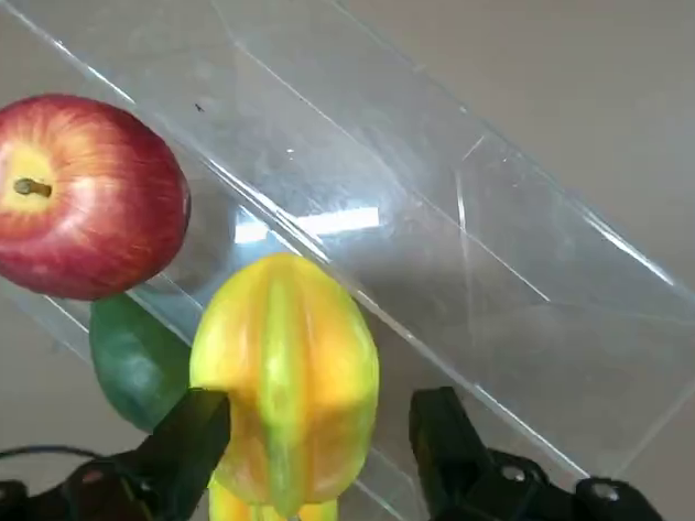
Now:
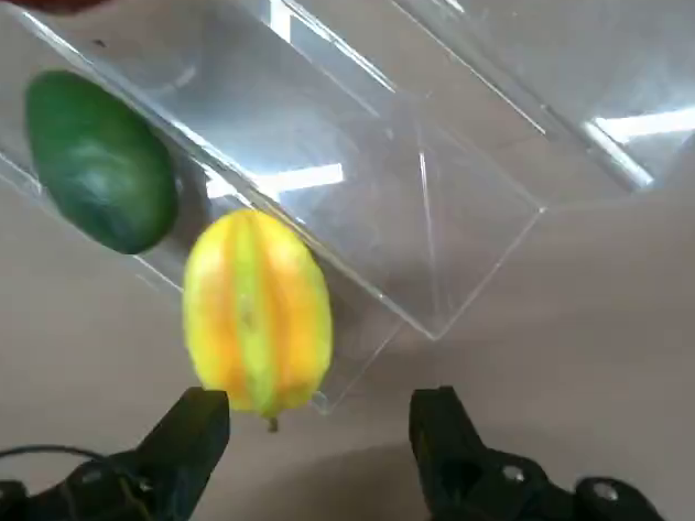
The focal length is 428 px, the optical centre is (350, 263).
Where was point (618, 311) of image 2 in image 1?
[624, 471]
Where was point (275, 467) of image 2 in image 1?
out of view
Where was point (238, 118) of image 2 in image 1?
hidden
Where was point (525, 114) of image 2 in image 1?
[529, 283]
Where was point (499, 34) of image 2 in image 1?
[504, 212]
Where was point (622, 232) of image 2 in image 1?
[627, 396]
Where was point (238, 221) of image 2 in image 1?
moved
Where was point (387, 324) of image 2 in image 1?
[395, 472]
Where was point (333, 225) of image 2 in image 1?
hidden
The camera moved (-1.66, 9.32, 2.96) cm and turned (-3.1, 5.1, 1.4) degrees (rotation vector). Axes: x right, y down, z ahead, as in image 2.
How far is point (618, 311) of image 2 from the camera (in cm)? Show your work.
In image 1: (624, 471)
Lens distortion: small
Without the rotation = (624, 471) rotated by (3.1, -5.1, -1.4) degrees = (572, 428)
Parallax in y = 428 − 311 = 117 px
Pixels from centre = 428 − 263 = 165 px
Depth = (focal length × move down − pixels from centre × move ahead) ÷ parallax = (428 × 9.32 − 165 × 2.96) ÷ 117 = (3988.96 − 488.4) ÷ 117 = 3500.56 ÷ 117 = 29.9 cm
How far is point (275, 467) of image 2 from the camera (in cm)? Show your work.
In image 1: out of view, so can't triangulate
Estimated depth ≈ 29.2 cm
